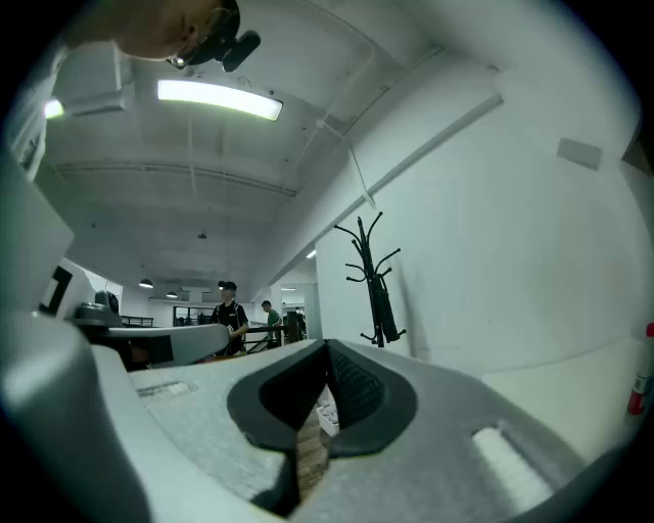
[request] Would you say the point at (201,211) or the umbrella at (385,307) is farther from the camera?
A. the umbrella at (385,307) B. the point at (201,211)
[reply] B
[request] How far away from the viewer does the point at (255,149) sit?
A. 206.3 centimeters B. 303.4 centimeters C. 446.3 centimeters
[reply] A
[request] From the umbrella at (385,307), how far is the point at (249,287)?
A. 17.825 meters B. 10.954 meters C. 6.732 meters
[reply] C
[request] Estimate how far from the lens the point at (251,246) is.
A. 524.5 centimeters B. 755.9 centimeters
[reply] A
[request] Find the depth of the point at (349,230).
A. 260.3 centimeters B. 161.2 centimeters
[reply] B
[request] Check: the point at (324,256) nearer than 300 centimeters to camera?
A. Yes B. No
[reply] A
